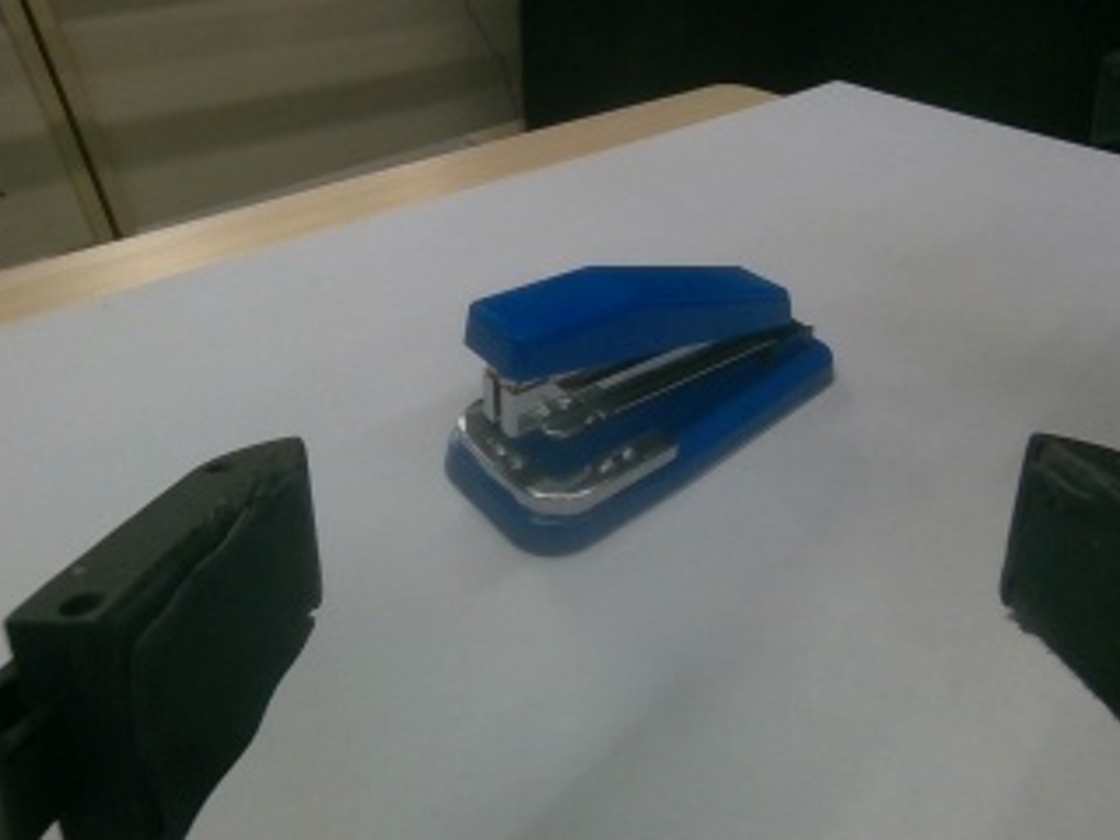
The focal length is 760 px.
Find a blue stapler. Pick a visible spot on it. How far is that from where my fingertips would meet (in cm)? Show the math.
Where the fingertips would meet: at (646, 471), depth ≈ 11.4 cm
Blue stapler: at (649, 358), depth ≈ 21.9 cm
Forward = object depth - fingertip depth = 21.9 - 11.4 = 10.5 cm
Right of the fingertips ≈ 1.0 cm
Down from the fingertips ≈ -2.5 cm
Distance = √(forward² + right² + down²) = √(10.5² + 1.0² + (-2.5)²) = 10.8 cm
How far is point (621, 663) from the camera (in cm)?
17.8
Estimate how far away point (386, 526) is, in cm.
21.0
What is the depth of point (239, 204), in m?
1.401
